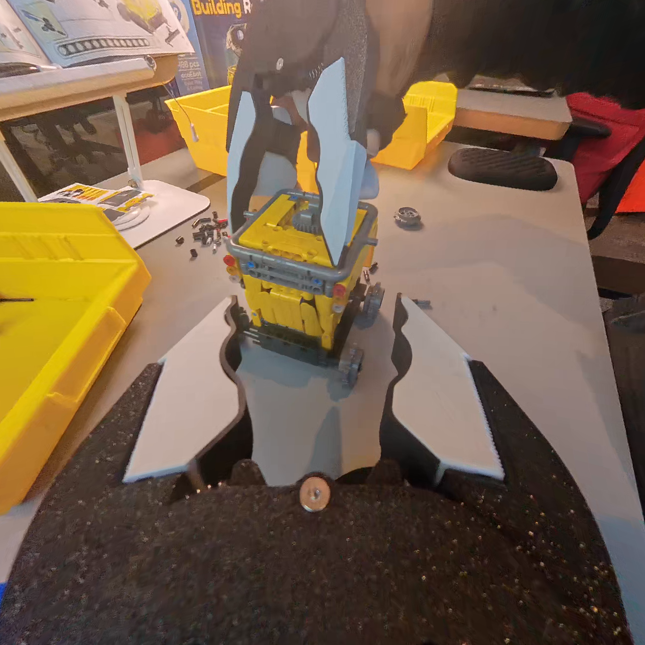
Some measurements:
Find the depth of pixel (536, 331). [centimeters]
27.6 centimeters
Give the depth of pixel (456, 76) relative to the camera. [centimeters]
21.3 centimeters
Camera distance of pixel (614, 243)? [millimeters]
1606 millimeters
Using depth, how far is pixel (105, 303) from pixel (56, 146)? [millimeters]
2079 millimeters
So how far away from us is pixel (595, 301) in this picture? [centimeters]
30.4 centimeters
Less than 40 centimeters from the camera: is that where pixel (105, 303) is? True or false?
true
